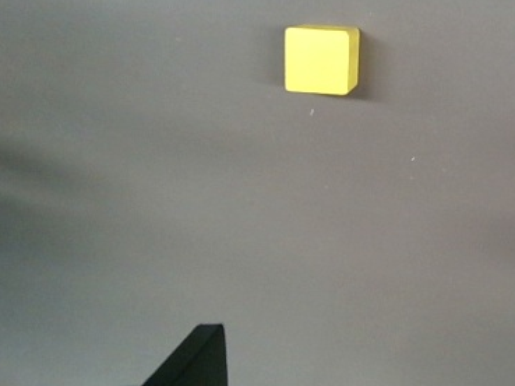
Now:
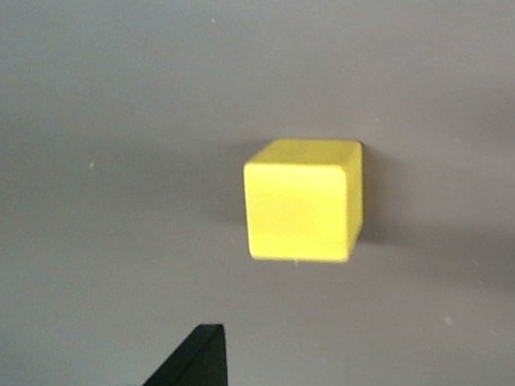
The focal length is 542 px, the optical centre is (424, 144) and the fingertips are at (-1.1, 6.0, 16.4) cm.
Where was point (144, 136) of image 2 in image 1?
[215, 19]
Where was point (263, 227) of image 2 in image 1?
[295, 69]
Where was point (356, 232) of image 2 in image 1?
[354, 82]
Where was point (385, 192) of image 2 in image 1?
[375, 64]
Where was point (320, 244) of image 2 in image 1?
[330, 83]
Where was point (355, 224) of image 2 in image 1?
[353, 75]
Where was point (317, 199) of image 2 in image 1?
[330, 52]
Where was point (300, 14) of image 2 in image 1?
out of view
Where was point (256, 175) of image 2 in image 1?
[292, 33]
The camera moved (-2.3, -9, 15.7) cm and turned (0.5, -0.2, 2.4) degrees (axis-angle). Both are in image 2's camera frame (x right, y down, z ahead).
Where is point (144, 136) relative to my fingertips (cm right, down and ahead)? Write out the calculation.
Same point in image 1: (215, 19)
Lens distortion: small
Without the rotation = (215, 19) rotated by (-0.5, 0.2, -2.4) degrees = (213, 33)
Shift in y = 33 - 136 = -103 px
Pixels from centre = 33 - 144 = -111 px
Depth = (focal length * move down - pixels from centre * move ahead) / shift = (542 * (-9) - (-111) * 15.7) / (-103) = (-4878 - (-1742.7)) / (-103) = -3135.3 / (-103) = 30.4 cm
Right of the camera: about -15.8 cm
Down from the camera: about -0.5 cm
Offset = (right, down, depth) - fingertips = (-15.8, -0.5, 30.4) - (-1.1, 6.0, 16.4) = (-14.7, -6.5, 14.0) cm
Would closing now pinch that exact spot? no
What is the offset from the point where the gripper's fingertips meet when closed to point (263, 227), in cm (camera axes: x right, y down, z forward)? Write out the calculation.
Same point in image 1: (295, 69)
Lens distortion: small
Without the rotation = (295, 69) rotated by (-0.5, 0.2, -2.4) degrees = (294, 79)
Shift in y = 79 - 227 = -148 px
Pixels from centre = 79 - 144 = -65 px
Depth = (focal length * move down - pixels from centre * move ahead) / shift = (542 * (-9) - (-65) * 15.7) / (-148) = (-4878 - (-1020.5)) / (-148) = -3857.5 / (-148) = 26.1 cm
Right of the camera = (x - centre x) * depth / focal length = (263 - 424) * 26.1 / 542 = -7.8 cm
Down from the camera = (y - centre y) * depth / focal length = (227 - 144) * 26.1 / 542 = 4.0 cm
Offset = (right, down, depth) - fingertips = (-7.8, 4.0, 26.1) - (-1.1, 6.0, 16.4) = (-6.7, -2.0, 9.7) cm
Would closing now pinch that exact spot? no
